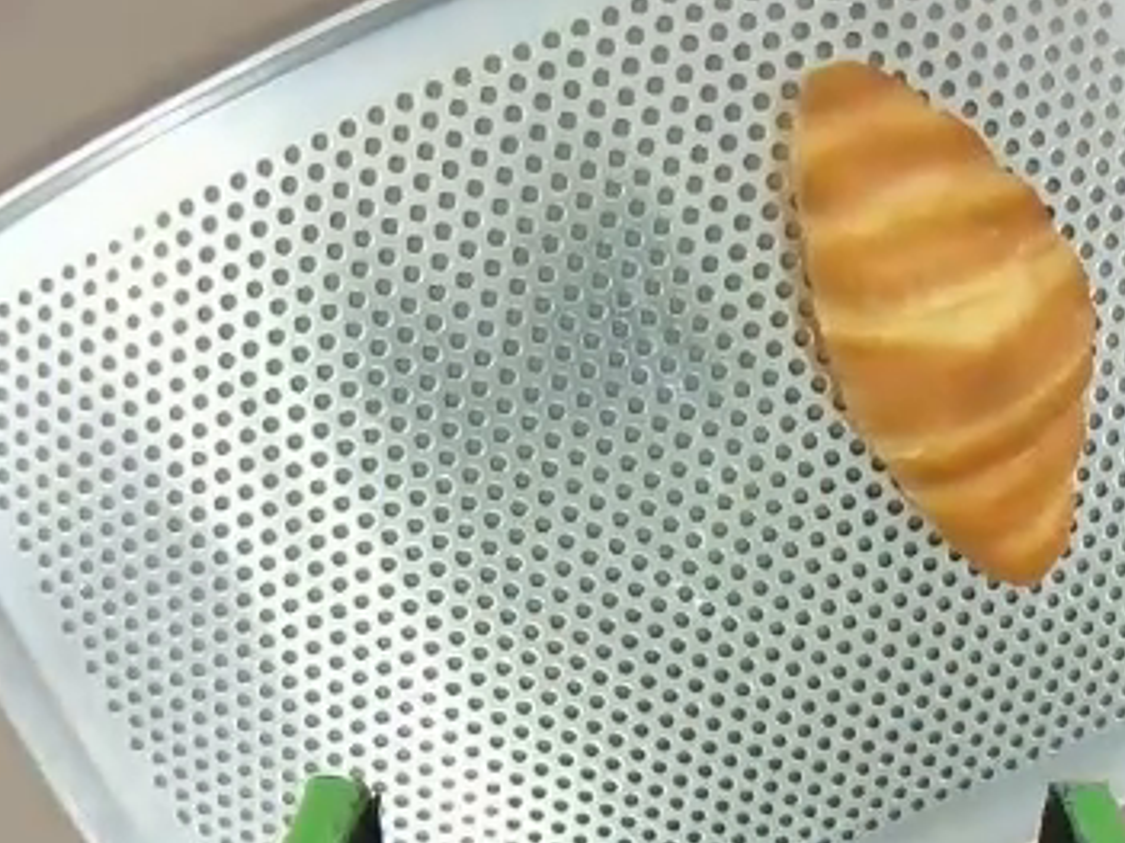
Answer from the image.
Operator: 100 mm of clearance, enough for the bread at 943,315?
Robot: yes
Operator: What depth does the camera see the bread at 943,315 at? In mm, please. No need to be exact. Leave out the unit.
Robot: 267
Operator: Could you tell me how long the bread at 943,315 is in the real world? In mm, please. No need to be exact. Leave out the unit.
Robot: 137
